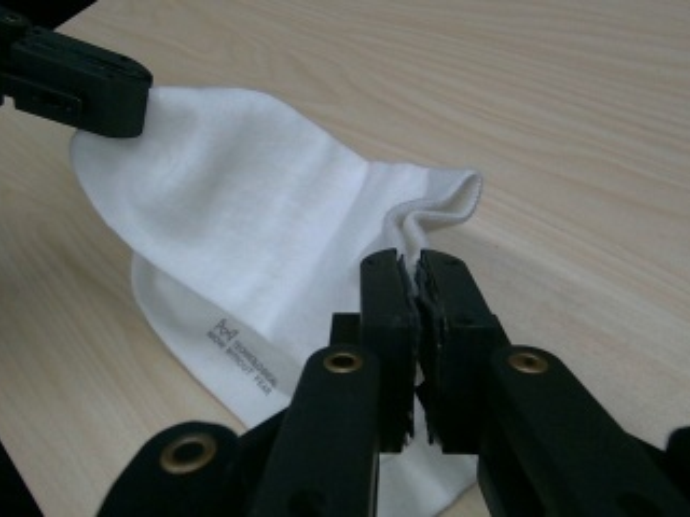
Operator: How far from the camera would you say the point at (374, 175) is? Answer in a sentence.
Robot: Looking through the camera, the point at (374, 175) is about 173 millimeters away.
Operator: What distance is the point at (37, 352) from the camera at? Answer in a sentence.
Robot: In camera coordinates, the point at (37, 352) has a depth of 233 millimeters.
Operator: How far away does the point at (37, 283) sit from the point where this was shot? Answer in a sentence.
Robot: The camera's distance to the point at (37, 283) comes out to 257 millimeters.
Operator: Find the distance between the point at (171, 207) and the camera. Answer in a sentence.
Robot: The depth at the point at (171, 207) is 180 millimeters.
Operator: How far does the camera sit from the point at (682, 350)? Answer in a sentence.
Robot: In camera coordinates, the point at (682, 350) has a depth of 166 millimeters.
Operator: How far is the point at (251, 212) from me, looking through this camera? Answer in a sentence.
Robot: The z-distance from the camera to the point at (251, 212) is 181 millimeters.
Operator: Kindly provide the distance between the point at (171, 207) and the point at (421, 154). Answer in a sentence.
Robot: Measured point to point, the point at (171, 207) and the point at (421, 154) are 128 millimeters apart.
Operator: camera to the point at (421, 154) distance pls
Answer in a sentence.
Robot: From where the picture was taken, the point at (421, 154) is about 244 millimeters away.
